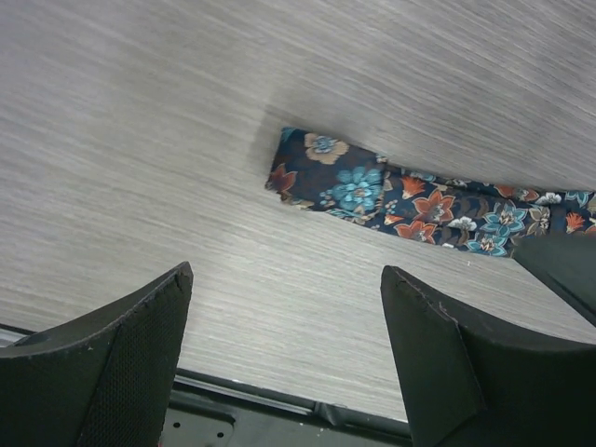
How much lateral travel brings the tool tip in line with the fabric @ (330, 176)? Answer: Roughly 2.3 cm right for the fabric @ (330, 176).
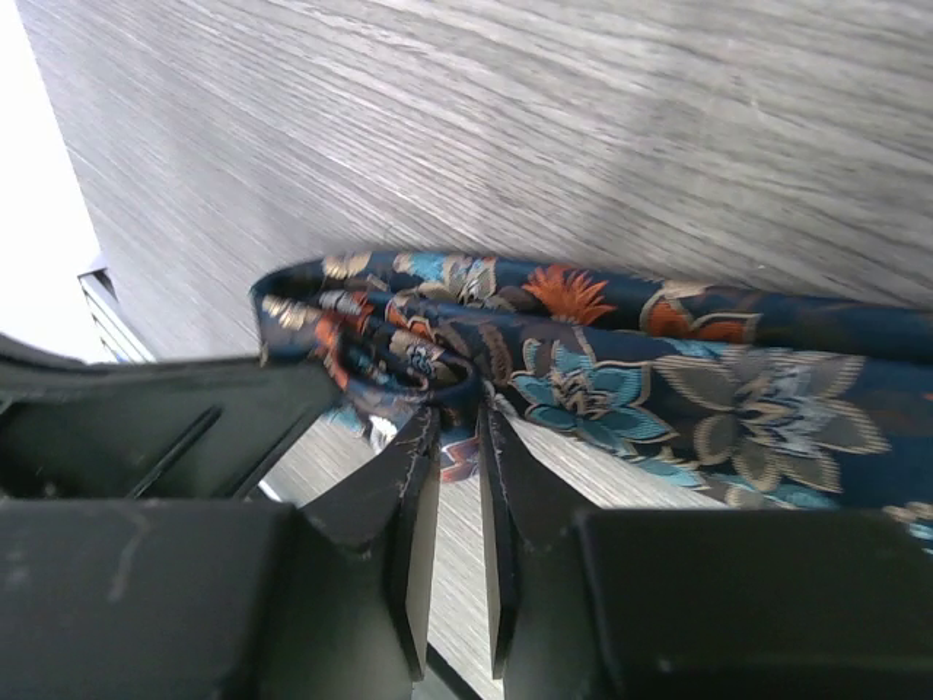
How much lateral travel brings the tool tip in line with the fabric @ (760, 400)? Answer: Roughly 5.2 cm right for the fabric @ (760, 400).
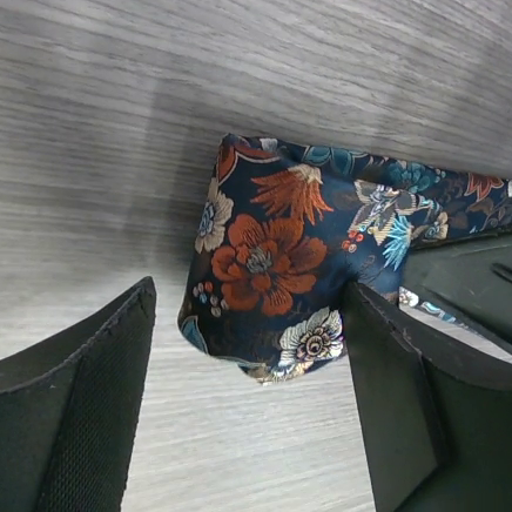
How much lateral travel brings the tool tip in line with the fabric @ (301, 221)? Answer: Roughly 1.4 cm right for the fabric @ (301, 221).
